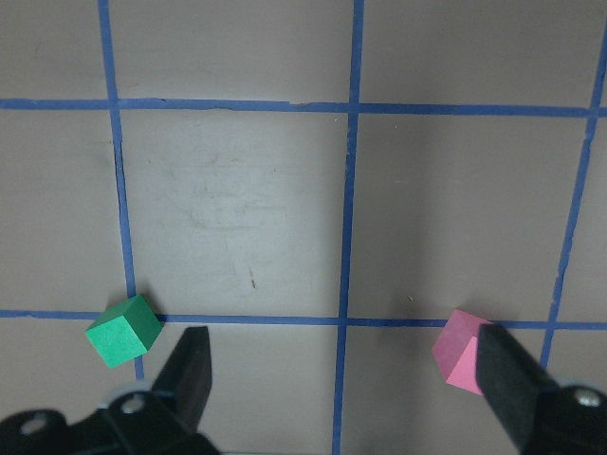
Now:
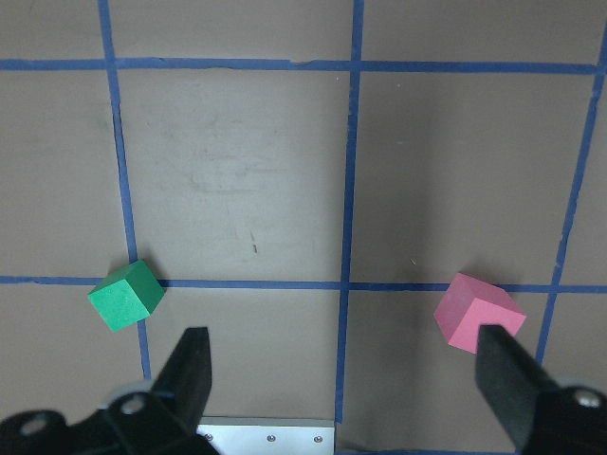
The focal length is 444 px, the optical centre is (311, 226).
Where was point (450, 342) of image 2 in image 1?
[448, 380]
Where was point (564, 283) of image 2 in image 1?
[561, 320]
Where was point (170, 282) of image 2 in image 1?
[168, 318]
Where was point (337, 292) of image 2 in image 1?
[335, 327]
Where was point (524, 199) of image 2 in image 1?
[520, 237]
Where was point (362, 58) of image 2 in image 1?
[360, 100]
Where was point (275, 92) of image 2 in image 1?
[275, 132]
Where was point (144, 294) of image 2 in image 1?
[142, 329]
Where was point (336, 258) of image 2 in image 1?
[334, 294]
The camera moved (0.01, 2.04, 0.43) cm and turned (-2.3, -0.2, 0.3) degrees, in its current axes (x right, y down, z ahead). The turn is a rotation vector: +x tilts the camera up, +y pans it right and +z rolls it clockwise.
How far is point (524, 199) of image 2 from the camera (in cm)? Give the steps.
Same point in image 1: (520, 237)
Lens distortion: small
With the camera's turn undone = (520, 237) rotated by (2.3, 0.2, -0.3) degrees = (522, 218)
Disparity in y = 218 - 199 = 19 px
Pixels from centre = 218 - 226 = -8 px
Depth = (focal length × move down - pixels from centre × move ahead) / disparity = (444 × 2.04 - (-8) × 0.43) / 19 = (905.76 - (-3.44)) / 19 = 909.2 / 19 = 47.9 cm
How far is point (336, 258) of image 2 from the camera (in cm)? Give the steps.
Same point in image 1: (334, 294)
Lens distortion: small
With the camera's turn undone = (334, 294) rotated by (2.3, 0.2, -0.3) degrees = (336, 276)
Disparity in y = 276 - 258 = 18 px
Pixels from centre = 276 - 226 = 50 px
Depth = (focal length × move down - pixels from centre × move ahead) / disparity = (444 × 2.04 - 50 × 0.43) / 18 = (905.76 - 21.5) / 18 = 884.26 / 18 = 49.1 cm
